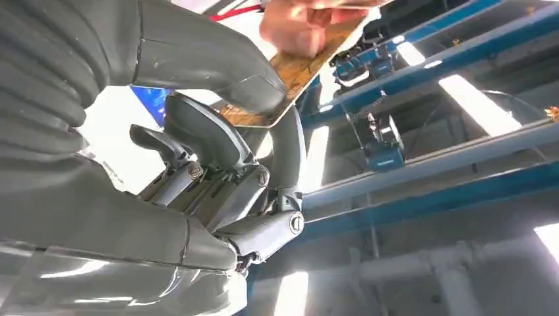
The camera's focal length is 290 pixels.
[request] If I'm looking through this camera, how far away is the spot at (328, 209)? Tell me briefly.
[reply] 2.62 meters from the camera.
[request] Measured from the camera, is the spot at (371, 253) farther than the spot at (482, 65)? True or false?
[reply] False.
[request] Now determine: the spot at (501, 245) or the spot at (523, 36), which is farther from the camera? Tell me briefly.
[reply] Looks like the spot at (523, 36).
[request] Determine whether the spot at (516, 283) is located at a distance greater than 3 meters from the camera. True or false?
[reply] False.
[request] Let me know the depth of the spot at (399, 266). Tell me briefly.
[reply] Roughly 1.90 meters.
